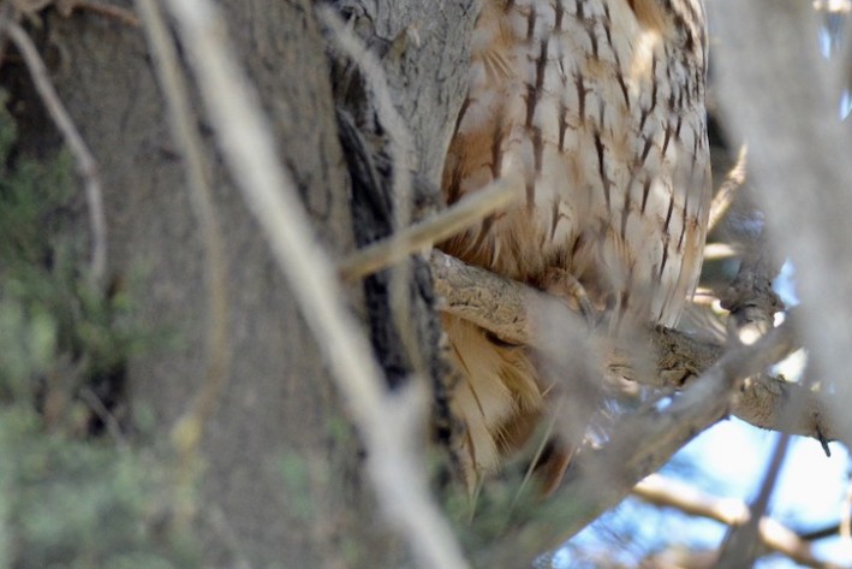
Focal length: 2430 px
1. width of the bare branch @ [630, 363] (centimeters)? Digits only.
2.8
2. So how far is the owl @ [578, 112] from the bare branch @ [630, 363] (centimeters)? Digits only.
14.2
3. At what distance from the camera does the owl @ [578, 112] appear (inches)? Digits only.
47.9
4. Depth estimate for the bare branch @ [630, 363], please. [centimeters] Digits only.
114.1
